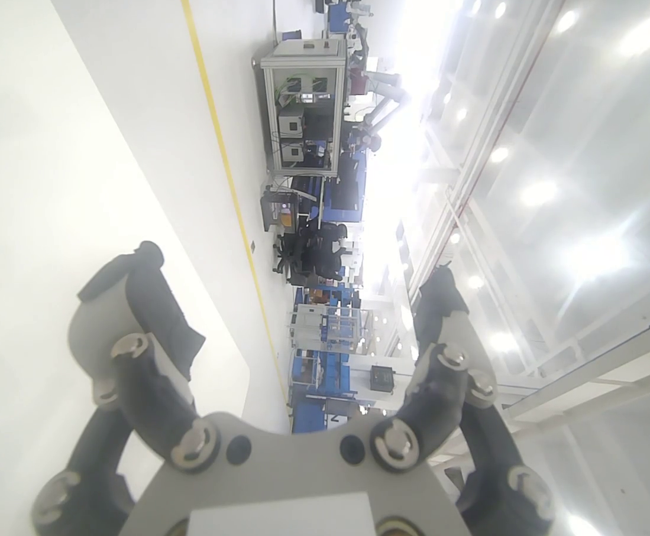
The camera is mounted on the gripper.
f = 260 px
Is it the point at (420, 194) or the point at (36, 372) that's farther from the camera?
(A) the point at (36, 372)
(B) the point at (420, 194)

(B) the point at (420, 194)

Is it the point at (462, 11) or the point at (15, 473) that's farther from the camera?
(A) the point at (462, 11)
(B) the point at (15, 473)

(A) the point at (462, 11)

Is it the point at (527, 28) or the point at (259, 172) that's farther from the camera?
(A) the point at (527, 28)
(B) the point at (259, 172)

(A) the point at (527, 28)

